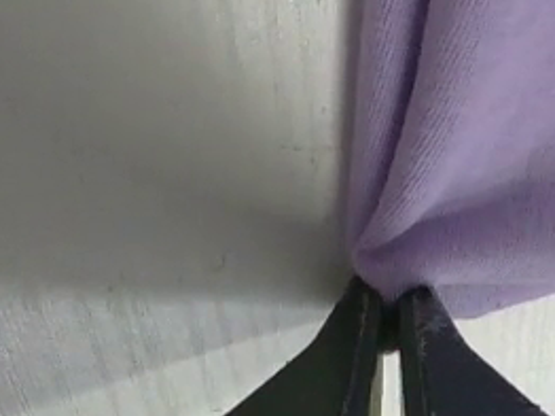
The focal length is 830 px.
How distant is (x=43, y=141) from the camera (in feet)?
0.353

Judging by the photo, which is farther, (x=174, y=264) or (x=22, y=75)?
(x=174, y=264)

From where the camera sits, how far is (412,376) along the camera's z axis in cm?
9.4

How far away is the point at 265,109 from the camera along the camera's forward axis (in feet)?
0.386

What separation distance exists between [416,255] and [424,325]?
0.100 feet

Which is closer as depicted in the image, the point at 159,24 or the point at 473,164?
the point at 159,24

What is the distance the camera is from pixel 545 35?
0.129m

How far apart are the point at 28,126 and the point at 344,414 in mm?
52

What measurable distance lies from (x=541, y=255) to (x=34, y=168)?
0.304 ft

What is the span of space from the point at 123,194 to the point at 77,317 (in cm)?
2.1

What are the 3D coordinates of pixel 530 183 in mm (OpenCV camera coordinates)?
(46, -5, 148)

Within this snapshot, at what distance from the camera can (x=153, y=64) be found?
107mm

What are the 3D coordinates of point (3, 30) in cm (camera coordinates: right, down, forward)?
(-3.1, -2.0, 9.8)

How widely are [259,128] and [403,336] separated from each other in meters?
0.035

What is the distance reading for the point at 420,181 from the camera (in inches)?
5.27

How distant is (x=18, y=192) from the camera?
0.362 feet

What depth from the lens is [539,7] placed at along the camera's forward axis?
124 millimetres

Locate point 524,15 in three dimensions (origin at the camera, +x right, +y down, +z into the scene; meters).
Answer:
(0.038, -0.030, 0.124)

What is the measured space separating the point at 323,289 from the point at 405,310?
0.024 meters

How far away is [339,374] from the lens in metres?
0.097

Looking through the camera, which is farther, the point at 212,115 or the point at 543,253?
the point at 543,253
